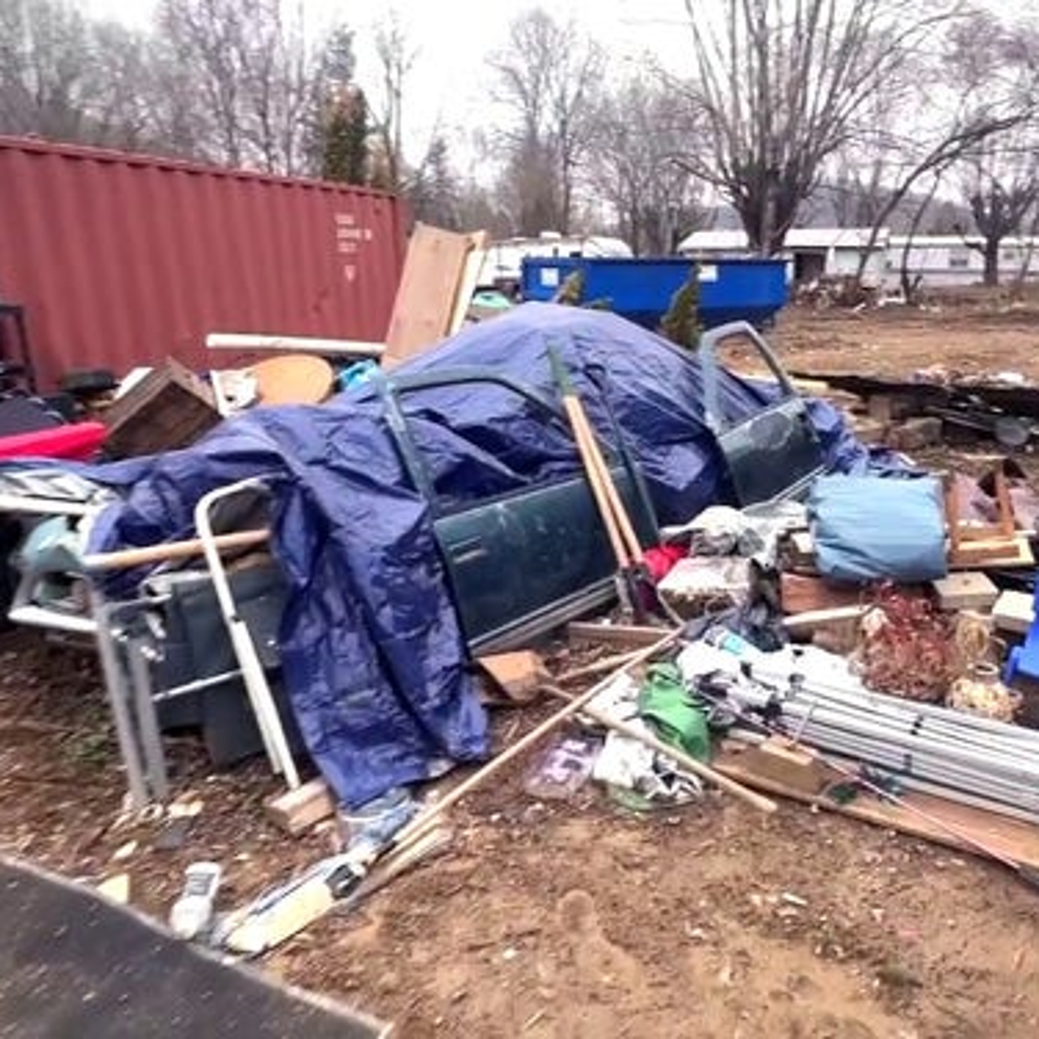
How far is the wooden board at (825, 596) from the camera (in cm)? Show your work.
Opposite edges: (780, 594), (862, 594)
Physical size ≈ 37.5 cm
Apparent size = 862 − 780 = 82 px
Focal length ≈ 900 px
Depth = focal length × physical size / apparent size = 900 × 37.5 / 82 = 411.6 cm
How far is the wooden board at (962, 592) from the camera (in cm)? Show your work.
Opposite edges: (934, 589), (998, 592)
Physical size ≈ 29.3 cm
Apparent size = √((998 − 934)² + (592 − 589)²) = 64 px
Depth = focal length × physical size / apparent size = 900 × 29.3 / 64 = 412.0 cm
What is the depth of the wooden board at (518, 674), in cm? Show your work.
Opposite edges: (480, 672), (549, 672)
Physical size ≈ 27.2 cm
Apparent size = 549 − 480 = 69 px
Depth = focal length × physical size / apparent size = 900 × 27.2 / 69 = 354.8 cm
